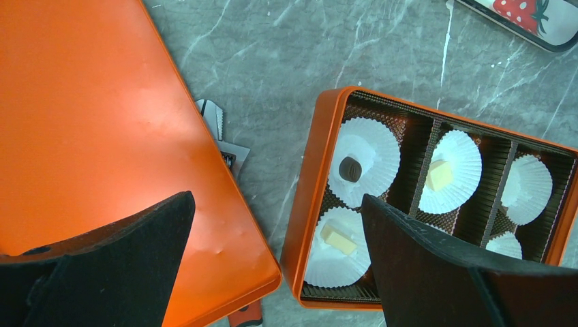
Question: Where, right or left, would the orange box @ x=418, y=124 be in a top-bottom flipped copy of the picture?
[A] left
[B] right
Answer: [B] right

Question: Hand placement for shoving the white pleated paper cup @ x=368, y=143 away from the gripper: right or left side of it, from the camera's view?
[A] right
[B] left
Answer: [B] left

